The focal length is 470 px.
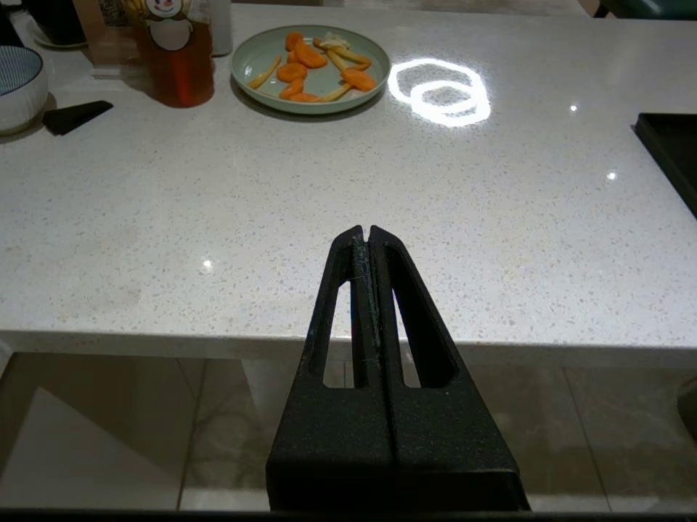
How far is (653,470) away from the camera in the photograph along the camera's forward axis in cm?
118.1

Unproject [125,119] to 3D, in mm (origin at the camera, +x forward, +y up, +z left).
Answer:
(528, 162, 255)

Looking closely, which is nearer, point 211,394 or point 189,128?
point 189,128

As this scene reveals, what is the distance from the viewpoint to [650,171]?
1.747ft

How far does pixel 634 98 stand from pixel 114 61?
0.665m

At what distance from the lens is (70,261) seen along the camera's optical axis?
1.296 ft

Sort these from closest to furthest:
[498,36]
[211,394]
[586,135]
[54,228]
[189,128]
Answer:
1. [54,228]
2. [189,128]
3. [586,135]
4. [498,36]
5. [211,394]

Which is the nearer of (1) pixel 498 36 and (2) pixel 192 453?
(1) pixel 498 36

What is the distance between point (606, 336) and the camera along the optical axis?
38.8cm

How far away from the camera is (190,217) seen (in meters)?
0.437

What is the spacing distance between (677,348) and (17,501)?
1.928 feet

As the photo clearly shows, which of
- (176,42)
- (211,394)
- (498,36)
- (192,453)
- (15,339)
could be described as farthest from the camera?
(211,394)

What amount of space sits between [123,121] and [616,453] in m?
1.311

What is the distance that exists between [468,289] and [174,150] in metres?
0.334

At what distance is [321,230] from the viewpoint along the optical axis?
0.440m

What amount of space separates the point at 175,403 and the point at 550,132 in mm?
803

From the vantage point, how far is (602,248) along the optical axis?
0.451m

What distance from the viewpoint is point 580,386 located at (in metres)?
1.316

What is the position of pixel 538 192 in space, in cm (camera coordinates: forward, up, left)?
(49.7, 7.0, -19.3)

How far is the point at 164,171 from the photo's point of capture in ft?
1.563

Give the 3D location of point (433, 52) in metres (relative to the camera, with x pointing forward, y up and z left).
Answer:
(0.677, 0.294, -0.117)

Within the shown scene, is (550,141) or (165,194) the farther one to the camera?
(550,141)

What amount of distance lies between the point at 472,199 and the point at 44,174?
431 millimetres
